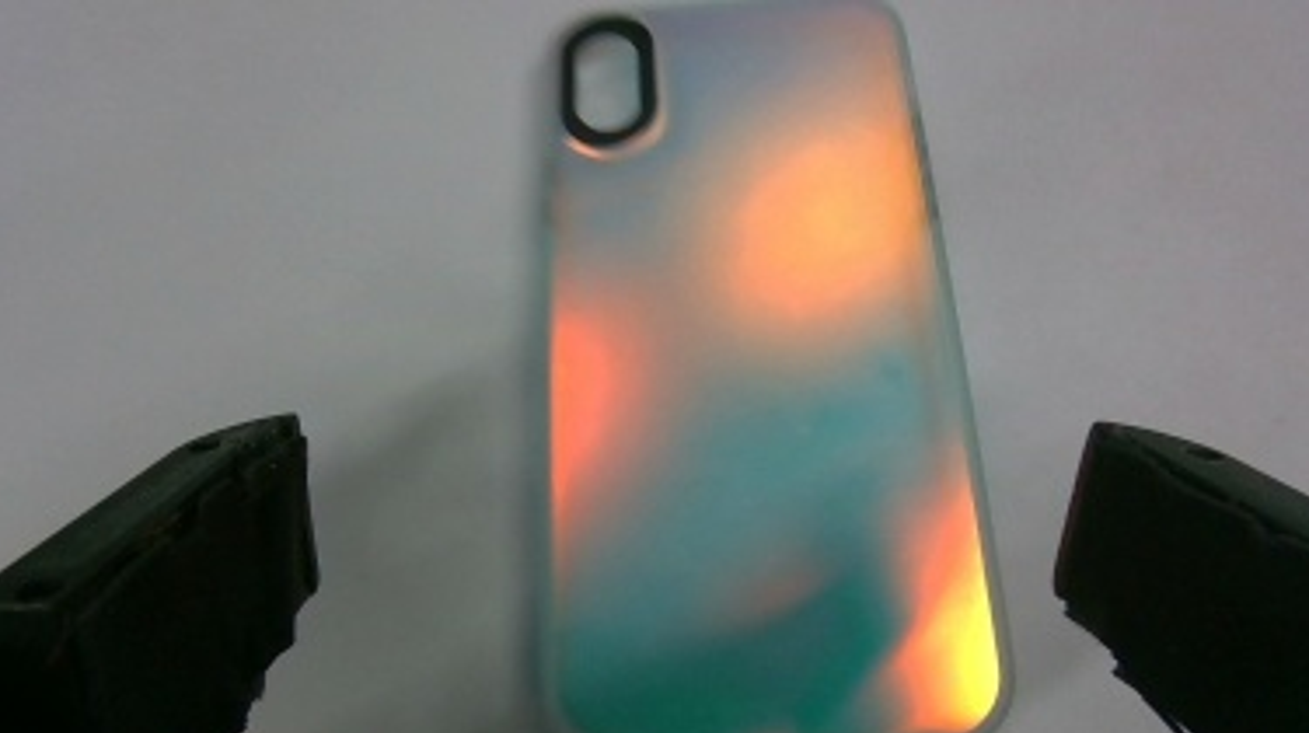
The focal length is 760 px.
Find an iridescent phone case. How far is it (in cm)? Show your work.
Position in the image: (769, 623)
Opposite edges: (550, 398), (960, 363)
Span in the image = sqrt((960 - 550)^2 + (398 - 363)^2) = 411 px
Physical span ≈ 7.9 cm
Distance = focal length * physical span / span in the image = 760 * 7.9 / 411 = 14.6 cm
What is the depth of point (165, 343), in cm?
15.7
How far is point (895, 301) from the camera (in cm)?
14.9
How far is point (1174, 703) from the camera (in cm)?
7.6
